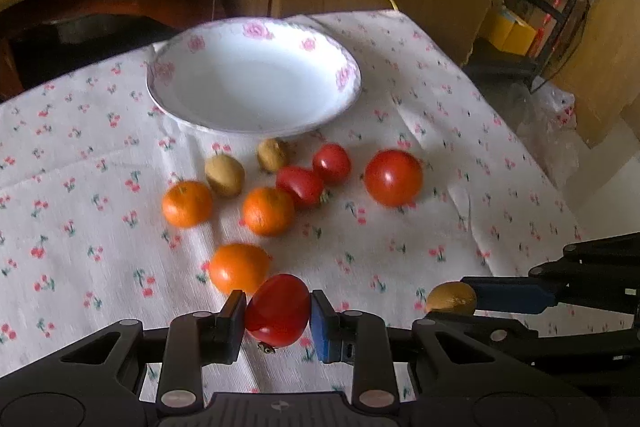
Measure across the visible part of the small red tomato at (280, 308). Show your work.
True size ≈ 3.2 cm
Edges: (262, 343), (297, 278)
Apparent size = √((297 − 262)² + (343 − 278)²) = 74 px
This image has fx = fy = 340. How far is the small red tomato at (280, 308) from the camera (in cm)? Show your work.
Depth = focal length × true size ÷ apparent size = 340 × 3.2 ÷ 74 = 14.7 cm
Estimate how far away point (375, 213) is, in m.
0.235
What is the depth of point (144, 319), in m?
0.181
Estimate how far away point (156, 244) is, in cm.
20.6
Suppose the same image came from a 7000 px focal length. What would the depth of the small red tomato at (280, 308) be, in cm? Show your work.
Depth = focal length × true size ÷ apparent size = 7000 × 3.2 ÷ 74 = 302.7 cm
